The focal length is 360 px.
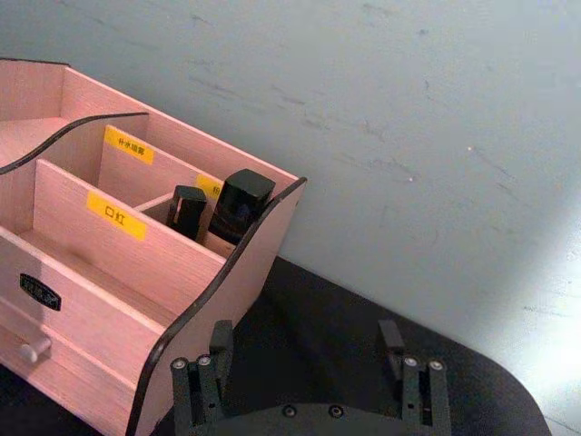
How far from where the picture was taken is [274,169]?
31.4 cm

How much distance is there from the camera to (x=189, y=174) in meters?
0.282

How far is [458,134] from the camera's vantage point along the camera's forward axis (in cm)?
35.8

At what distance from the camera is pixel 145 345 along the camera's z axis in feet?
0.604

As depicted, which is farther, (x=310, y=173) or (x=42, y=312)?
(x=310, y=173)

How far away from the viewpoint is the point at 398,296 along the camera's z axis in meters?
0.435

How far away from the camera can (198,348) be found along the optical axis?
9.05 inches

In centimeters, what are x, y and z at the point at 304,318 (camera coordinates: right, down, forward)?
(1.7, 10.2, 36.3)

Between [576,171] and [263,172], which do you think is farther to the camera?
[576,171]

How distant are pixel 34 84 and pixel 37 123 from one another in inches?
1.43

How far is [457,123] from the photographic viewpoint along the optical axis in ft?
1.163

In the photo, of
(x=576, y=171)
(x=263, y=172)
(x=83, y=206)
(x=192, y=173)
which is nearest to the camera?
(x=83, y=206)

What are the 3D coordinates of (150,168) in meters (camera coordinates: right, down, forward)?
(-0.113, -0.041, 0.292)

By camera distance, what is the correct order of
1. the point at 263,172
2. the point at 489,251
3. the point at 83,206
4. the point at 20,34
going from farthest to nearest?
the point at 20,34 > the point at 489,251 > the point at 263,172 > the point at 83,206

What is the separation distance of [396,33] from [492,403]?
0.379 m

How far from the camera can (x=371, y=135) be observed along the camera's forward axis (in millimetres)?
379

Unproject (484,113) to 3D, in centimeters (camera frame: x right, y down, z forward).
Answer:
(19.1, -10.2, 34.6)

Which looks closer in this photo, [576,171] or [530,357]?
[576,171]

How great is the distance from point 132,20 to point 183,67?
7.9cm

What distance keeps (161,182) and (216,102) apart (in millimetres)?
159

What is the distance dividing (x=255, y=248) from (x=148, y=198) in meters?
0.116

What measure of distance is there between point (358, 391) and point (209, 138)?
0.260 metres

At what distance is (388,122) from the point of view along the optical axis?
37.0 cm
